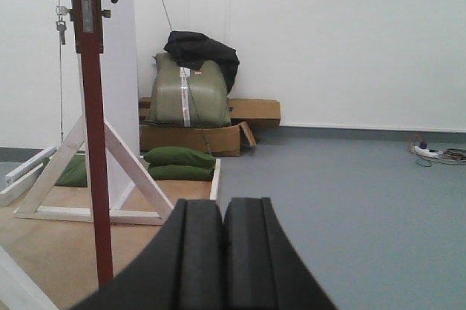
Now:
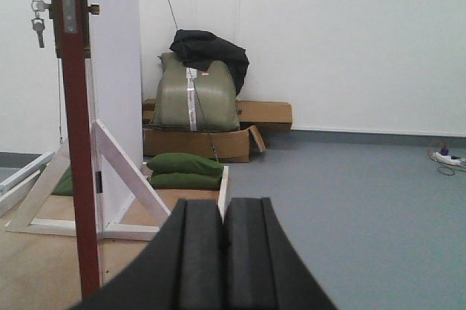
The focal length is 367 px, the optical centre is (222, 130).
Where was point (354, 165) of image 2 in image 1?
[338, 158]
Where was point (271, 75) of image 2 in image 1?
[261, 74]
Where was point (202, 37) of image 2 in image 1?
[195, 38]
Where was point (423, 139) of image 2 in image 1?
[403, 134]
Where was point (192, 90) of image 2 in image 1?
[186, 88]
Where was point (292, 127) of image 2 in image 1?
[281, 124]
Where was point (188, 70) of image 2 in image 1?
[181, 69]
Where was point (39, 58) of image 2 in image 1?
[41, 58]
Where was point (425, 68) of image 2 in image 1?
[404, 67]
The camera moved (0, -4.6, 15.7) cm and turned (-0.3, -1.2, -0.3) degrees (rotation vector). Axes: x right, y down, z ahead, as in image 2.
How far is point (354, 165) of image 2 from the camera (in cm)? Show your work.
Match in image 1: (338, 158)
Lens distortion: small
Without the rotation = (338, 158) rotated by (0.3, 1.2, 0.3) degrees = (346, 157)
Parallax in x = 346 - 354 = -8 px, too small to triangulate
Estimated depth ≈ 269.8 cm
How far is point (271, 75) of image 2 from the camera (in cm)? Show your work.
Match in image 1: (261, 74)
Lens distortion: small
Without the rotation = (261, 74) rotated by (0.3, 1.2, 0.3) degrees = (269, 72)
Parallax in y = 72 - 75 = -3 px, too small to triangulate
Estimated depth ≈ 305.3 cm
